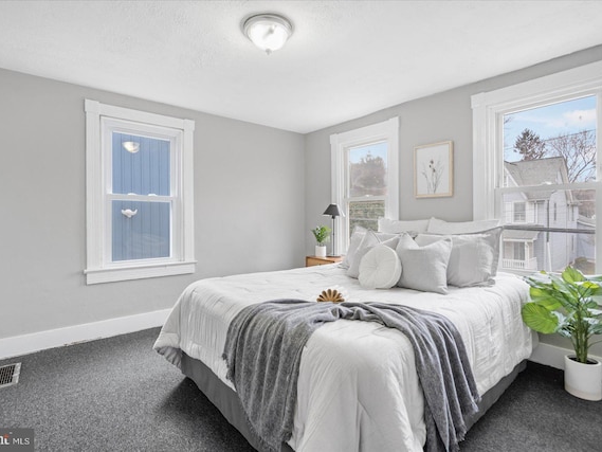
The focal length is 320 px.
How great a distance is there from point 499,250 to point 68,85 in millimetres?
4252

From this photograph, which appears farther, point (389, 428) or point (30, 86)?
point (30, 86)

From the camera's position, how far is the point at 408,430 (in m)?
1.12

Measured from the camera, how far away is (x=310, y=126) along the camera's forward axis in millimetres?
4508

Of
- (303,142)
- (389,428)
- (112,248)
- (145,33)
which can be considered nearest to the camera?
(389,428)

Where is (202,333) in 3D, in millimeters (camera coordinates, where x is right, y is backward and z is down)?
(-626, -2003, 685)

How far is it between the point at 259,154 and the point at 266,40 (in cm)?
229

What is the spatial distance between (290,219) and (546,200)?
121 inches

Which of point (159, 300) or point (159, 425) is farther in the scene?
point (159, 300)

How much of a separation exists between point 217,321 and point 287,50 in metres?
2.04

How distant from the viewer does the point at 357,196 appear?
425 centimetres

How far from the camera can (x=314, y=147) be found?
15.6 ft

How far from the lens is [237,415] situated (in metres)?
1.72

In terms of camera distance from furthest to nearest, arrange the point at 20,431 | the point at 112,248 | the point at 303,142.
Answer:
the point at 303,142, the point at 112,248, the point at 20,431

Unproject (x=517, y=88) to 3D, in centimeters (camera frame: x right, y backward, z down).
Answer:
(188, -275, -120)

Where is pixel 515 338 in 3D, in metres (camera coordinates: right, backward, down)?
(1.46, -2.15, 0.76)

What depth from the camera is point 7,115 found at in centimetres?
276

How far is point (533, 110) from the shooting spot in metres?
2.79

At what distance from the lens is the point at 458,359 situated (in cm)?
146

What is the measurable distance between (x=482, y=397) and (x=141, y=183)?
12.0ft

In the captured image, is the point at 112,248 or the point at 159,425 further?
the point at 112,248

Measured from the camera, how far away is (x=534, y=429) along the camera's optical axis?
1809 mm

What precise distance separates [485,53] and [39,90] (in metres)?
3.87
